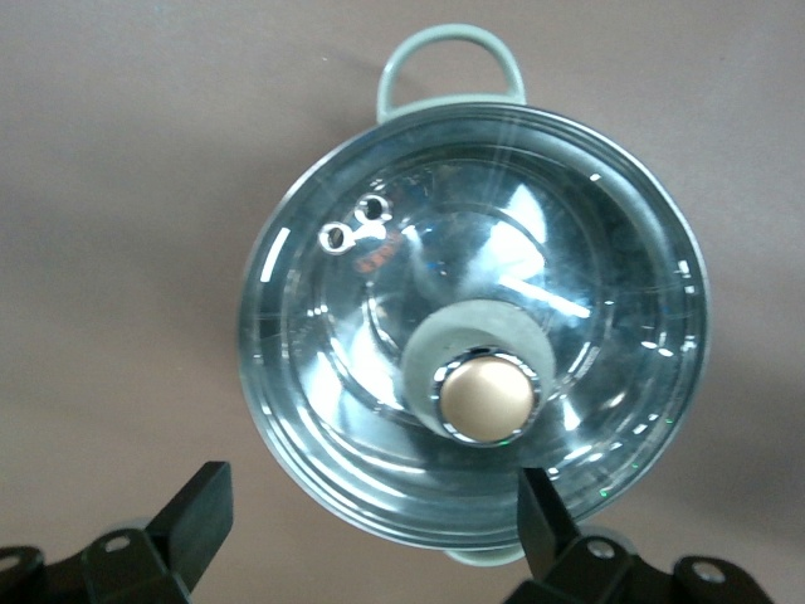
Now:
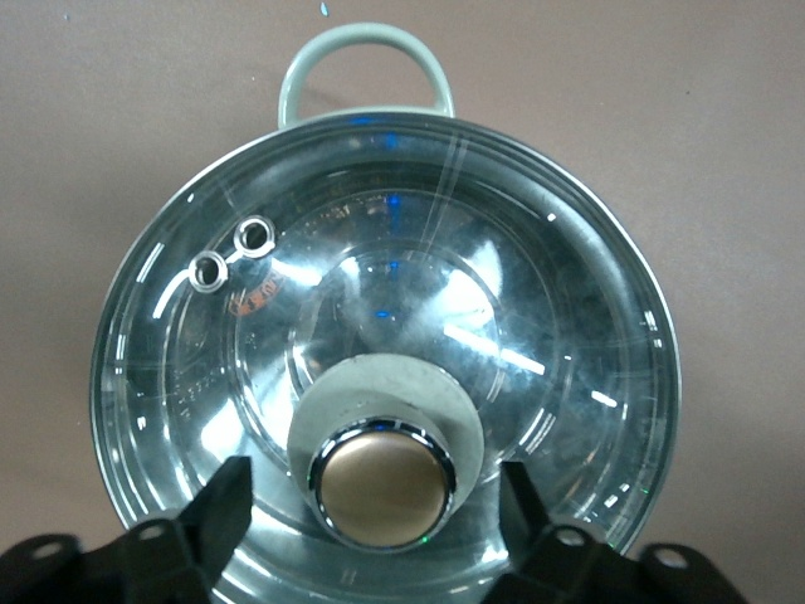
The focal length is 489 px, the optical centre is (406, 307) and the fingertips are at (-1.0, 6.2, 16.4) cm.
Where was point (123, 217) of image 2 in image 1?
[212, 188]
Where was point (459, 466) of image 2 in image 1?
[538, 384]
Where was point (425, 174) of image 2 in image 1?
[488, 147]
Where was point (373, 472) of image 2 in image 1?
[480, 386]
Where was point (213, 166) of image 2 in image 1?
[335, 151]
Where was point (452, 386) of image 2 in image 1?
[531, 324]
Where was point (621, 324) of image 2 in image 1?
[661, 273]
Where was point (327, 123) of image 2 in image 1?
[424, 113]
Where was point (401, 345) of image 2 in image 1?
[467, 294]
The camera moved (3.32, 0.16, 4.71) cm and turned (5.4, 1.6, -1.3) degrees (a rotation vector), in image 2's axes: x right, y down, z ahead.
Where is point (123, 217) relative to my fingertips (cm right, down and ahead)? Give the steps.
In image 1: (212, 188)
Lens distortion: small
With the camera's turn undone = (212, 188) rotated by (-5.4, -1.6, 1.3) degrees = (202, 230)
Parallax in x = 202 - 123 = 79 px
Pixels from centre = 202 - 406 = -204 px
Depth = (focal length * move right - pixels from centre * move ahead) / parallax = (489 * 3.32 - (-204) * 4.71) / 79 = (1623.48 - (-960.84)) / 79 = 2584.32 / 79 = 32.7 cm
Right of the camera: about -19.1 cm
Down from the camera: about -6.1 cm
From the fingertips = (right, down, depth) - fingertips = (-19.1, -6.1, 32.7) - (-1.0, 6.2, 16.4) = (-18.1, -12.3, 16.3) cm
Between the fingers? no
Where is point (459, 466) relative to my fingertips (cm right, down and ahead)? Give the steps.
In image 1: (538, 384)
Lens distortion: small
With the camera's turn undone = (538, 384) rotated by (-5.4, -1.6, 1.3) degrees = (524, 434)
Parallax in x = 524 - 459 = 65 px
Pixels from centre = 524 - 406 = 118 px
Depth = (focal length * move right - pixels from centre * move ahead) / parallax = (489 * 3.32 - 118 * 4.71) / 65 = (1623.48 - 555.78) / 65 = 1067.7 / 65 = 16.4 cm
Right of the camera = (x - centre x) * depth / focal length = (459 - 406) * 16.4 / 489 = 1.8 cm
Down from the camera = (y - centre y) * depth / focal length = (466 - 307) * 16.4 / 489 = 5.3 cm
From the fingertips = (right, down, depth) - fingertips = (1.8, 5.3, 16.4) - (-1.0, 6.2, 16.4) = (2.8, -0.9, 0.0) cm
Between the fingers? maybe
